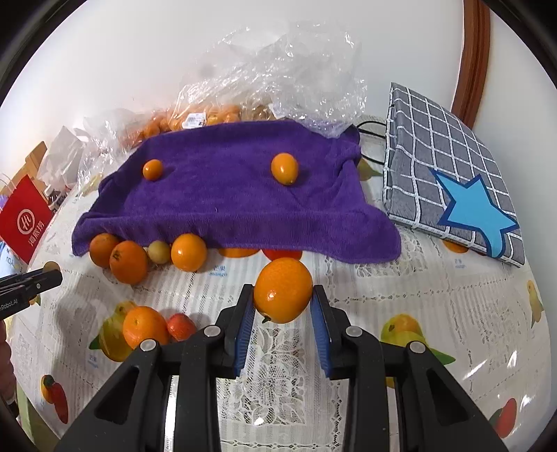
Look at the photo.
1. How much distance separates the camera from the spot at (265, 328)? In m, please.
In this image, the depth of the spot at (265, 328) is roughly 0.152 m.
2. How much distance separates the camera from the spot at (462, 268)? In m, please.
In this image, the depth of the spot at (462, 268) is roughly 0.167 m.
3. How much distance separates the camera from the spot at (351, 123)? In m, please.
In this image, the depth of the spot at (351, 123) is roughly 0.250 m.
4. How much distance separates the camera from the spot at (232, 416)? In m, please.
In this image, the depth of the spot at (232, 416) is roughly 0.108 m.
